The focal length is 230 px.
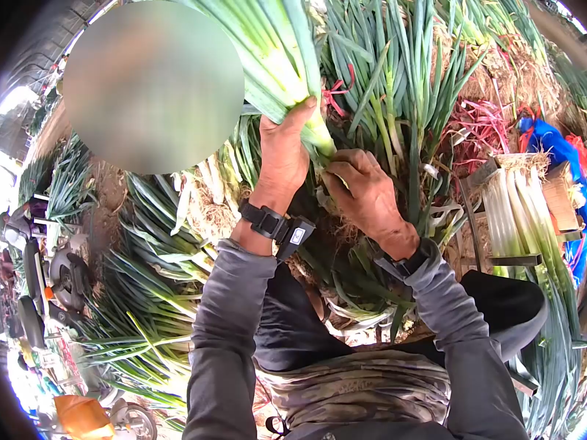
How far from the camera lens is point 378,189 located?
0.948ft

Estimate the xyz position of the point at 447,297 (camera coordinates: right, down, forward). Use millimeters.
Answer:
(227, 115, 264)

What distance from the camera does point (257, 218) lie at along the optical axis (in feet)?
0.962

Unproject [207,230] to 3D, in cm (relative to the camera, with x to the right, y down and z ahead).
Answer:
(-27.1, 3.1, 67.6)

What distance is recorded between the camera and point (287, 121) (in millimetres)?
261

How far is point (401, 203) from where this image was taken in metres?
0.685

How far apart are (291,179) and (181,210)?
23.42 inches

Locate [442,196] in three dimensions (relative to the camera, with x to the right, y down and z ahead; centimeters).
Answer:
(54.6, -9.3, 70.2)

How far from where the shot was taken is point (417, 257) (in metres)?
0.287

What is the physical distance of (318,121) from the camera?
0.991 feet

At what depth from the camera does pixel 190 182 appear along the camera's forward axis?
2.152 ft

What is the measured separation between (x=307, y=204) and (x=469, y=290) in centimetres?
69.3

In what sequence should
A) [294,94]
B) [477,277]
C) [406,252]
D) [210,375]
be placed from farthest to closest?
1. [477,277]
2. [406,252]
3. [294,94]
4. [210,375]

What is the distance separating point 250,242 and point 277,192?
7.5 cm

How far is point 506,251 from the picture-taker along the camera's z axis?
1.311 ft

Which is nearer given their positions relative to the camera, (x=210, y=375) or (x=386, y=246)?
(x=210, y=375)

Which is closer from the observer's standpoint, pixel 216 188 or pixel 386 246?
pixel 386 246

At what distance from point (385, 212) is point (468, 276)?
60.7 cm

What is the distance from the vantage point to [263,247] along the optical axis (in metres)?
0.313

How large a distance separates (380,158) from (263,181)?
57.3 centimetres

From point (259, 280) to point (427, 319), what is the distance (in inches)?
10.90

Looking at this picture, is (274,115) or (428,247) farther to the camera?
(428,247)

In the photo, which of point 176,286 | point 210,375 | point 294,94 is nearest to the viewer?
point 210,375
